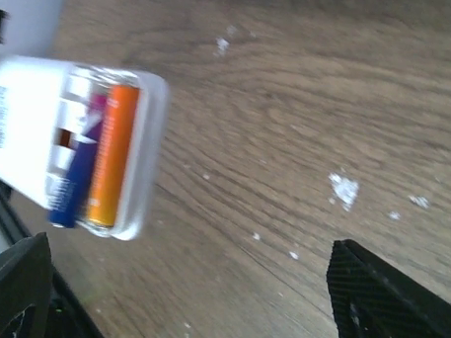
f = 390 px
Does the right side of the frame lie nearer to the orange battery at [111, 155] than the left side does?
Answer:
No
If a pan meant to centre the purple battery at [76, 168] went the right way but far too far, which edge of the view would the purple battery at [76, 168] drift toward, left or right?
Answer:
Right
